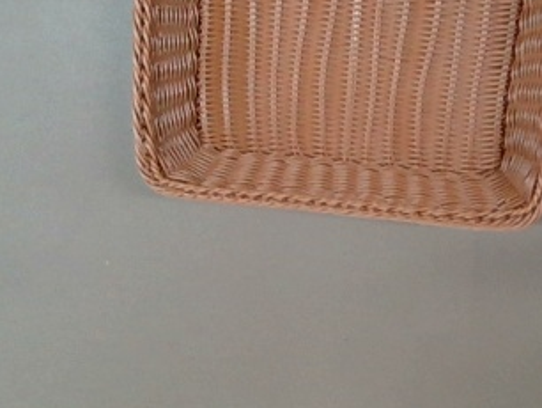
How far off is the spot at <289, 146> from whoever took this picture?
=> 0.62 m
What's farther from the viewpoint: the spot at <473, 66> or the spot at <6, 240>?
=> the spot at <6, 240>
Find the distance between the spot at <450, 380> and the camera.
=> 0.64 m
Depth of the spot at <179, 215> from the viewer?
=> 0.65 m
